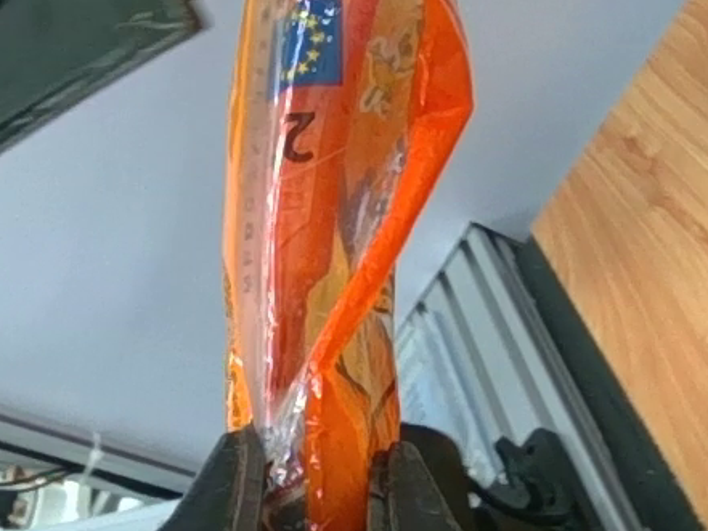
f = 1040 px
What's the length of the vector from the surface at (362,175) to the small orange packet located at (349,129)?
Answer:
0.6 centimeters
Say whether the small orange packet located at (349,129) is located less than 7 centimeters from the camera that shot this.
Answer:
No
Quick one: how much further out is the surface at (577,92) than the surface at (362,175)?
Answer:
56.3 centimeters
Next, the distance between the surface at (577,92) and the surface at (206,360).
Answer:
32.6 centimeters
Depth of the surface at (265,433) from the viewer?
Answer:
12.9 centimeters
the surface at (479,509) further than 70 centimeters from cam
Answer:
No
